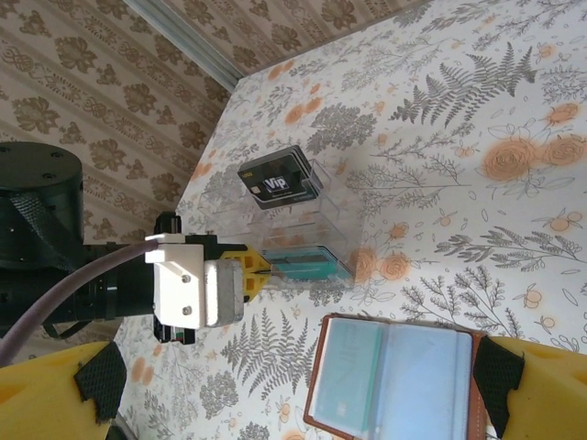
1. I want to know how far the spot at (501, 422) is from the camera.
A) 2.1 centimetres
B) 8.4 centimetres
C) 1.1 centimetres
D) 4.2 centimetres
B)
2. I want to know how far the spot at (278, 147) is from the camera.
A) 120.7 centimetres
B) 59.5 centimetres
B)
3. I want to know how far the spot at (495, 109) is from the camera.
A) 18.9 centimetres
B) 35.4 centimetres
B)
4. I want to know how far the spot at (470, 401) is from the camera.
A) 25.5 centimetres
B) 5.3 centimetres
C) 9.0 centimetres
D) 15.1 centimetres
A)
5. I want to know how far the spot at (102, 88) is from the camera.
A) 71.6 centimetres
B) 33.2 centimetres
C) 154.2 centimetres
A)
